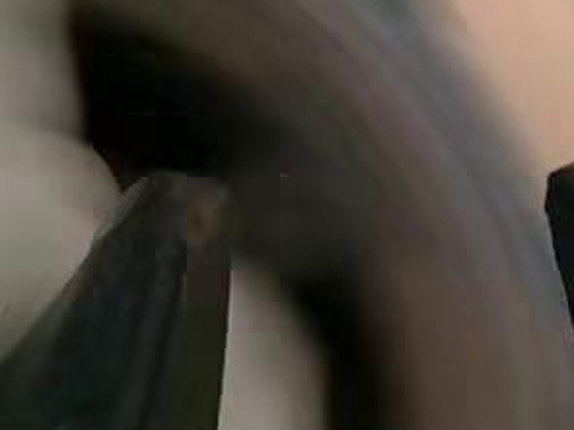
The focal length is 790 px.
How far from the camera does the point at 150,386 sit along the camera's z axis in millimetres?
62

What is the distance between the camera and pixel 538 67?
32.5 centimetres

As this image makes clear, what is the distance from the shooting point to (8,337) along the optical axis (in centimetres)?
7.7

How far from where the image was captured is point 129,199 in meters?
0.089

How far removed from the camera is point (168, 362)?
65 mm

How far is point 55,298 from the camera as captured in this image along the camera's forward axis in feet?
0.248

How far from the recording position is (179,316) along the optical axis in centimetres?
6.8
